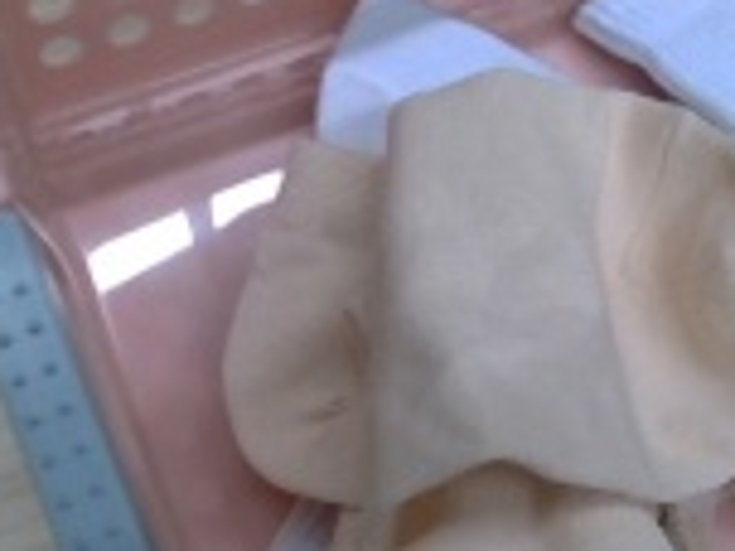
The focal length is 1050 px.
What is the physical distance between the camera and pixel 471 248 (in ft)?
0.625

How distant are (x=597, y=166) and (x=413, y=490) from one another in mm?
69

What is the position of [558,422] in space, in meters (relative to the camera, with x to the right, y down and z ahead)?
(0.032, 0.025, 0.176)

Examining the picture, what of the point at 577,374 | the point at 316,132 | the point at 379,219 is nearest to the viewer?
the point at 577,374

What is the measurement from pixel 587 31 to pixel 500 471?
0.129 metres

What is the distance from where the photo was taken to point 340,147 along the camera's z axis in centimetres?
22.8

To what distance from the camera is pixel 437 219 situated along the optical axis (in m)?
0.193

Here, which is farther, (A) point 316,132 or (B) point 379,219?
(A) point 316,132

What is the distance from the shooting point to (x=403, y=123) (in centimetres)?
20.1

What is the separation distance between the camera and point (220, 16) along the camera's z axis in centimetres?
23.8

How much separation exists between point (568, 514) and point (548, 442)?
0.012 meters

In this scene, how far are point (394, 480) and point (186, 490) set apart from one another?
5.9cm

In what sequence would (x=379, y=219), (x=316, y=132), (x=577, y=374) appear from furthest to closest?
(x=316, y=132), (x=379, y=219), (x=577, y=374)

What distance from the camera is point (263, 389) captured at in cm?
20.7

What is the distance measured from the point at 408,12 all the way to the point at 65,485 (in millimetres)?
148

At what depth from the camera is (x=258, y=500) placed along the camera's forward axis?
0.218 meters

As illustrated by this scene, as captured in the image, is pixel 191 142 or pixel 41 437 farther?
pixel 191 142

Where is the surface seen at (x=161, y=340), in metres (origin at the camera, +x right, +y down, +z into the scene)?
(-0.045, 0.014, 0.227)

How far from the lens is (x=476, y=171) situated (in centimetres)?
19.6

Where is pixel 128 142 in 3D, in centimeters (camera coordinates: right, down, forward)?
(-5.5, -3.0, 24.1)

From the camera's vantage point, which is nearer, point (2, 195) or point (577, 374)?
point (2, 195)

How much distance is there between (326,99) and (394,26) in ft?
0.082

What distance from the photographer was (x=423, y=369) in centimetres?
18.2
